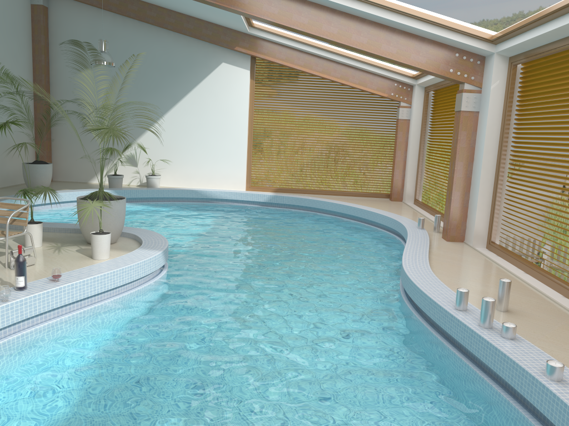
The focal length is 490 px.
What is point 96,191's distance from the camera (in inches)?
251

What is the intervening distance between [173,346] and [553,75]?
597 cm

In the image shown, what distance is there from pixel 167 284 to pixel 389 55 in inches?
196

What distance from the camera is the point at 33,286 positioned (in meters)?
4.83

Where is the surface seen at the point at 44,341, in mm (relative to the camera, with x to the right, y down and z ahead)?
(-2139, 1153, 4396)

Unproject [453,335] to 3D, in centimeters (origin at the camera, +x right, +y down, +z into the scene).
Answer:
(159, 116, 465)

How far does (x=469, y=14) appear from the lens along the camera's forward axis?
16.6 m

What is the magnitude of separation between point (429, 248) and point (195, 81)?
8261mm

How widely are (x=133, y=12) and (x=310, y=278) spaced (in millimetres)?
9496

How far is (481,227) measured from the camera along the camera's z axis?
796 centimetres

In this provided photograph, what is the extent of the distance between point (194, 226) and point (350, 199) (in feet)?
16.3

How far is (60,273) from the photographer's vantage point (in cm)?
499

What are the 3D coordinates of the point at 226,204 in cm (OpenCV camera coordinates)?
(-151, -21, 1285)

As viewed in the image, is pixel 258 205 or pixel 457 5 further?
pixel 457 5

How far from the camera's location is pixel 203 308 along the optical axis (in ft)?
17.8

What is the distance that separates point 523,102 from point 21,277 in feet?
23.7

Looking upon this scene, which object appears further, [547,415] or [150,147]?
[150,147]

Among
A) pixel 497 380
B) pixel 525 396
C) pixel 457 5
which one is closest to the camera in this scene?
pixel 525 396

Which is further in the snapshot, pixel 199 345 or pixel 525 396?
pixel 199 345

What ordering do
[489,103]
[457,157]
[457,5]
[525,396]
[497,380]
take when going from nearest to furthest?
[525,396] < [497,380] < [489,103] < [457,157] < [457,5]

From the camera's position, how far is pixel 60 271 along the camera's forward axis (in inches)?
197

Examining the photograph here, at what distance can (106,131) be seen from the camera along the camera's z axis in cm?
565

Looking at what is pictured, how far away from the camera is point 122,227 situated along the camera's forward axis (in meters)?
7.06
